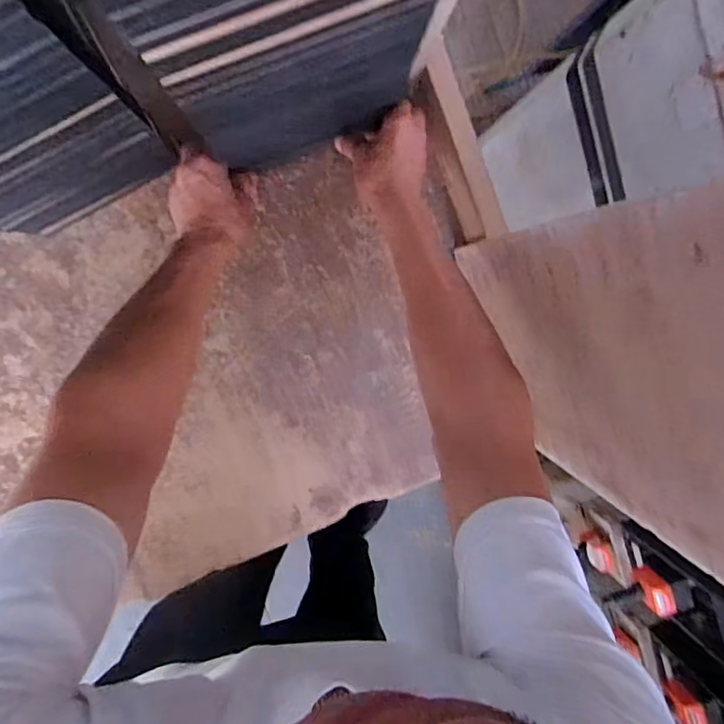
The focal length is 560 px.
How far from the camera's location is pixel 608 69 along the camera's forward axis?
0.71m

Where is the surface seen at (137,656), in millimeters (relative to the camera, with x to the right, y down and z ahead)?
(-277, 363, 681)

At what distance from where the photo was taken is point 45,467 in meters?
0.35

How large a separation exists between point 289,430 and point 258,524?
0.13 m

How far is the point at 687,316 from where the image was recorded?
0.29 metres

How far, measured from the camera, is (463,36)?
130.7 cm

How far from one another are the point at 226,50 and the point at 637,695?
0.42 metres

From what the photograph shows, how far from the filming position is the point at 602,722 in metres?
0.27

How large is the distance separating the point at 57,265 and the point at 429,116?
460mm

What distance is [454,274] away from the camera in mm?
518

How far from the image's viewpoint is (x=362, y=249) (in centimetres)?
67.9

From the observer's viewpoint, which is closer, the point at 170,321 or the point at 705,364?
the point at 705,364

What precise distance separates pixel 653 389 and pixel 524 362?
227 mm

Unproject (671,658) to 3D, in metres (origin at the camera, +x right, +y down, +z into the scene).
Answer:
(0.550, 0.528, 0.990)

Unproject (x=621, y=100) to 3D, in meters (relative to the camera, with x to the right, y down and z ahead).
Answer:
(0.321, -0.323, 0.704)

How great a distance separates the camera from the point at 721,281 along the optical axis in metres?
0.25

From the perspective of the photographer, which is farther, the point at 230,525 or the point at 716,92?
the point at 230,525

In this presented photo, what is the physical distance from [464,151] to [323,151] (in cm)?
16.8

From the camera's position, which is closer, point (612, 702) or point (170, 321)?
point (612, 702)

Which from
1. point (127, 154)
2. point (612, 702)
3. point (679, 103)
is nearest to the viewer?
point (612, 702)

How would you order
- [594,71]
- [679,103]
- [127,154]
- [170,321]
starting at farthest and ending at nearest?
[594,71] > [679,103] > [127,154] > [170,321]

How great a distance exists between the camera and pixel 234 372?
0.68 metres

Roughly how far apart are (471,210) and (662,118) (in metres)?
0.24
